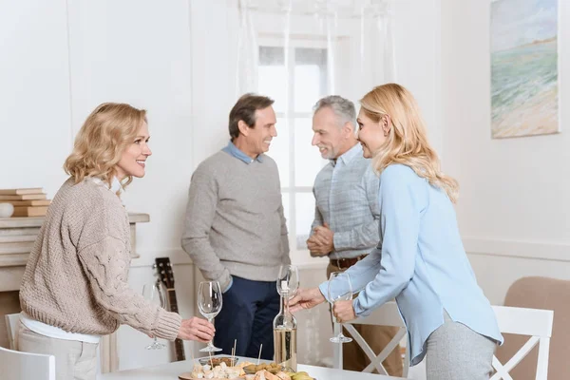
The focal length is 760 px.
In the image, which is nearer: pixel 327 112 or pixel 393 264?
pixel 393 264

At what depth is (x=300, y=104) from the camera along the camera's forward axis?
4.61 metres

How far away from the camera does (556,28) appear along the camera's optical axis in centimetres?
401

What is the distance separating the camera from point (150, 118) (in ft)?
14.0

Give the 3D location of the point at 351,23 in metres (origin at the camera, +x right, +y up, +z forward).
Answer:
(0.42, 1.04, 4.70)

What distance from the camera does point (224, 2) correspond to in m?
4.42

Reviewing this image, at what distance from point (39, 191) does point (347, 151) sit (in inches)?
59.7

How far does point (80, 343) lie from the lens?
2.30m

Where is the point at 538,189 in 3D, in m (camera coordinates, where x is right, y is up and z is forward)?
(1.40, 0.00, 4.18)

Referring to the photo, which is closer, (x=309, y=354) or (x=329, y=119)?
(x=329, y=119)

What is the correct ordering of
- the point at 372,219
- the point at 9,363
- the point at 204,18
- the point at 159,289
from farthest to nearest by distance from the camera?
the point at 204,18
the point at 372,219
the point at 159,289
the point at 9,363

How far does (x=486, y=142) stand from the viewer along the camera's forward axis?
181 inches

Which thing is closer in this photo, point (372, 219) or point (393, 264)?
point (393, 264)

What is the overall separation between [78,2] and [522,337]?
9.53 feet

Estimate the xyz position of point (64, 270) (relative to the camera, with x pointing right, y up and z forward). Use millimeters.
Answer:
(-663, -241, 2268)

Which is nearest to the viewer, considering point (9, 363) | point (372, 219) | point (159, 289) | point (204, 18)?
point (9, 363)

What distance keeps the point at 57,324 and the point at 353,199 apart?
184cm

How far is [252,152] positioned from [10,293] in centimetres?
135

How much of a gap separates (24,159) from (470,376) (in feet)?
8.85

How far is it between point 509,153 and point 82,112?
2430 mm

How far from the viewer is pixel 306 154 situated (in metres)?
4.61

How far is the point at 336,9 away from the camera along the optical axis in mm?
4625

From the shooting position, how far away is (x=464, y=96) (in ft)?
15.7
